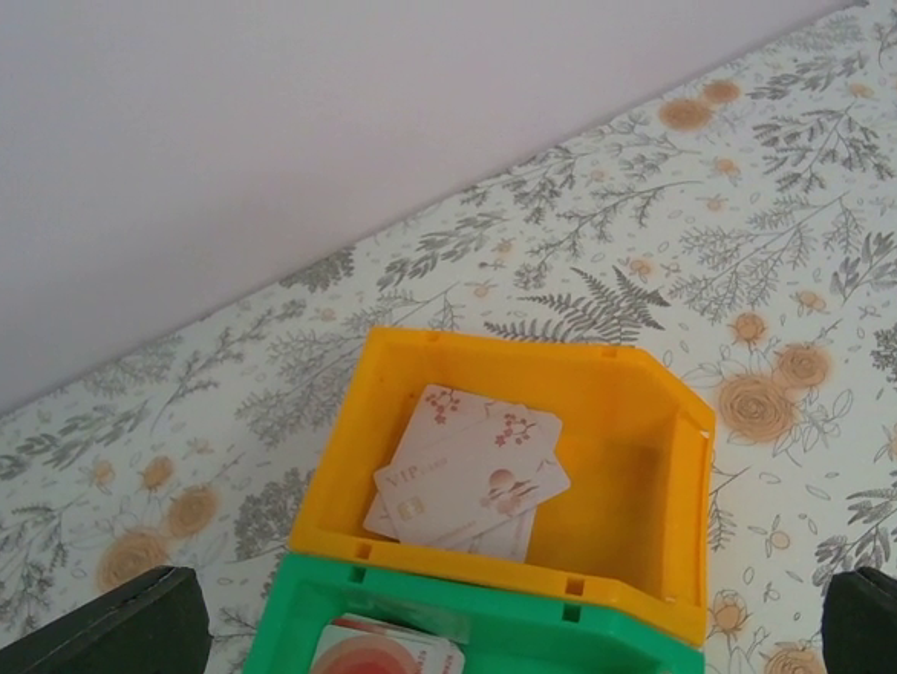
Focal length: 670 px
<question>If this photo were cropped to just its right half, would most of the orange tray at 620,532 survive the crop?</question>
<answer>yes</answer>
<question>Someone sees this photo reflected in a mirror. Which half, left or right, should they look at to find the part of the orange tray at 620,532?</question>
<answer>left</answer>
